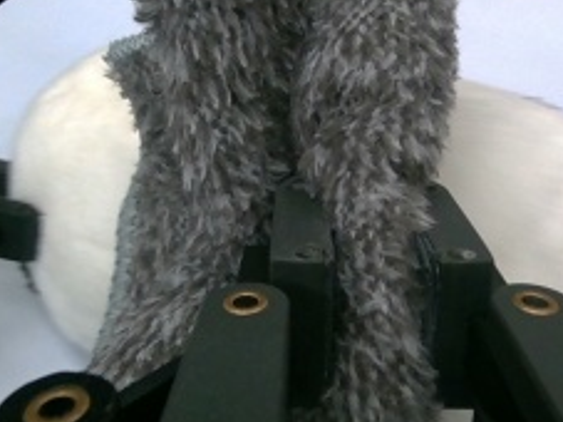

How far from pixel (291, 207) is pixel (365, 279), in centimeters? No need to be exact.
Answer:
2
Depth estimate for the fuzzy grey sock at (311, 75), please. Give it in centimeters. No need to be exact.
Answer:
10
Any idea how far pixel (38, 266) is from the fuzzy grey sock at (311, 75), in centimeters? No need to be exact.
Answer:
16
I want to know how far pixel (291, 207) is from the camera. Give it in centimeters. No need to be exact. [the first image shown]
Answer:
9
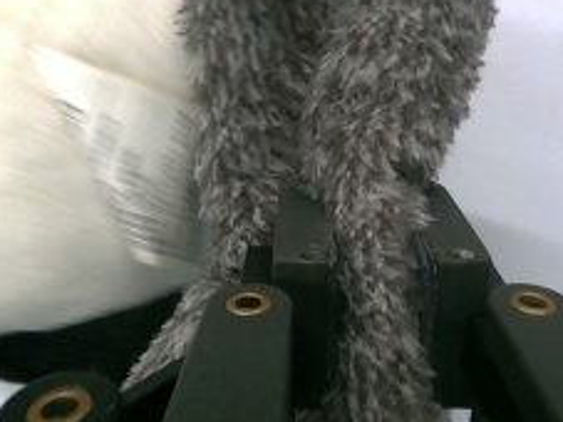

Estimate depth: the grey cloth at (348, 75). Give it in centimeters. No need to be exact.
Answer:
9
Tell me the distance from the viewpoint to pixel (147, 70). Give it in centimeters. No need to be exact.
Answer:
10
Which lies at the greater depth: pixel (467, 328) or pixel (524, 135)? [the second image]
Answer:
pixel (524, 135)
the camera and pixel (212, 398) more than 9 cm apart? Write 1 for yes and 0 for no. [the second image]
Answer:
0
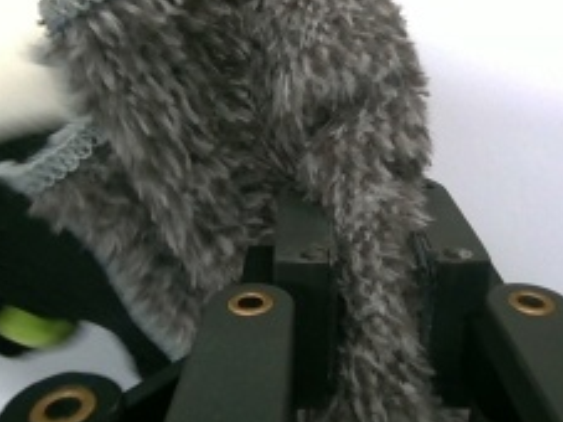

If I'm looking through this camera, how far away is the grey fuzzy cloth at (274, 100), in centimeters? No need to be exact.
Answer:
10
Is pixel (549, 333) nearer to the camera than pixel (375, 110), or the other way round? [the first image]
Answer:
pixel (549, 333)
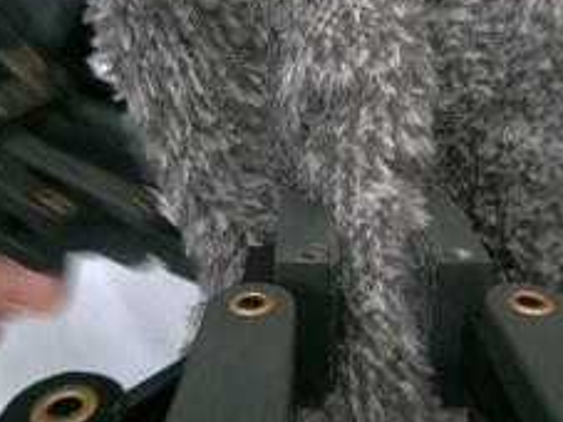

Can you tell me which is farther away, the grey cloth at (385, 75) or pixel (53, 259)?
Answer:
pixel (53, 259)
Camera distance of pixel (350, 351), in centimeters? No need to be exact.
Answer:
8
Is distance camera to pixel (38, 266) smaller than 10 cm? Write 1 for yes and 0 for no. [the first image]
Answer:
0
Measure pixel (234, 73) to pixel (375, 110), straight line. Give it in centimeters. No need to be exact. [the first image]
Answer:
3
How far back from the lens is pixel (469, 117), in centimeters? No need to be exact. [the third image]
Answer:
25
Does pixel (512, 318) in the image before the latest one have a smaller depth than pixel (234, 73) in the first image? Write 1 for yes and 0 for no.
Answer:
1
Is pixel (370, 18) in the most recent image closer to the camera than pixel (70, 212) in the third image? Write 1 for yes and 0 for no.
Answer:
1
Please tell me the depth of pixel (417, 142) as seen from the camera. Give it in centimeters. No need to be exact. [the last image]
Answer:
9
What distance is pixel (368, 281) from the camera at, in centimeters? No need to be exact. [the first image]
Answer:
8
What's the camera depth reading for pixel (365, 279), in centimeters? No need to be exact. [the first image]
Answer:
8
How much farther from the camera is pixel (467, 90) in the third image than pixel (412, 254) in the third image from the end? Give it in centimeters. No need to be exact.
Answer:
17
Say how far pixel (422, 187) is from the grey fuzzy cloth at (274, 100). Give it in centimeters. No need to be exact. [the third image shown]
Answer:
3
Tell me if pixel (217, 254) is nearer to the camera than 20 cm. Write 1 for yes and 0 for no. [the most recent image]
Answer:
1
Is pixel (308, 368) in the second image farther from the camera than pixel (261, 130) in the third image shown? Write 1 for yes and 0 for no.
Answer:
0
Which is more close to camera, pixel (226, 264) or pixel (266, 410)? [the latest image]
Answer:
pixel (266, 410)
